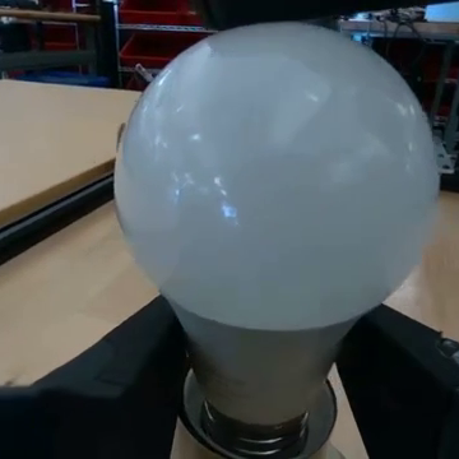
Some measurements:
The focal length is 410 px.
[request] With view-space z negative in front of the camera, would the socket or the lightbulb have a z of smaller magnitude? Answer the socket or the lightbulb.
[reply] the lightbulb
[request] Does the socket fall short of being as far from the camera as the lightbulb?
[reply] no
